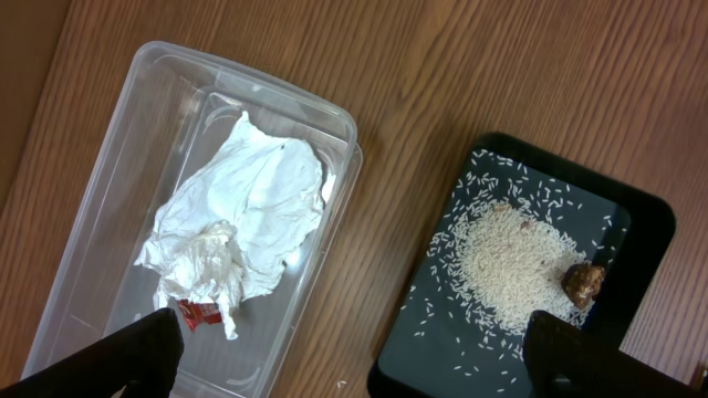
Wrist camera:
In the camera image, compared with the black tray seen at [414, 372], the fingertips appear higher.
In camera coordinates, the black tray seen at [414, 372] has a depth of 36.4 cm.
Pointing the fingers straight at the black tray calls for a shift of 6.3 cm right and 24.1 cm down.
